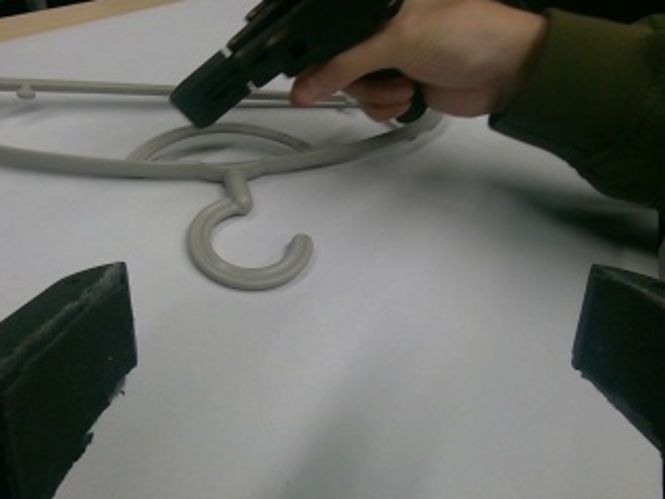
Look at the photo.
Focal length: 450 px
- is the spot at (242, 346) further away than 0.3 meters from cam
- no
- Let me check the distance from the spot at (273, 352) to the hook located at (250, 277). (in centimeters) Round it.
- about 4 centimeters
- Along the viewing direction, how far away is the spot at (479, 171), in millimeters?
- about 351 millimeters
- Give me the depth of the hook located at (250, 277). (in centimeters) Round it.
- about 23 centimeters
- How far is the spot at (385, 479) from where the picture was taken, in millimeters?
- about 175 millimeters
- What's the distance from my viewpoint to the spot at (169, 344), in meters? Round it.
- about 0.20 meters
